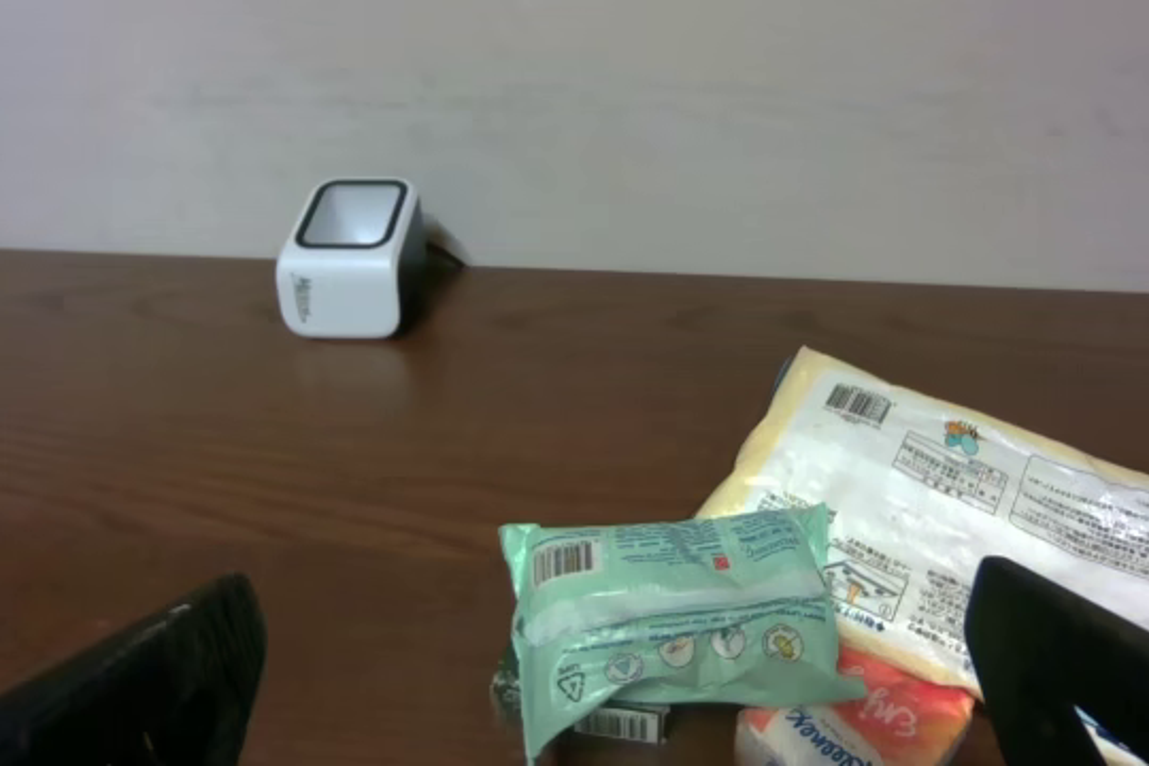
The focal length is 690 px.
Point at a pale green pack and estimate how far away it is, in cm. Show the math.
Position in the image: (673, 613)
Edge pixels: (514, 643), (823, 585)
Span in pixels = √((823 − 514)² + (643 − 585)²) = 314 px
Real span ≈ 10.8 cm
Distance = focal length × real span ÷ span in pixels = 690 × 10.8 ÷ 314 = 23.7 cm
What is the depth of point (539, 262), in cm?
62.6
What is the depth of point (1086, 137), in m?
0.542
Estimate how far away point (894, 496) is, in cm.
27.3
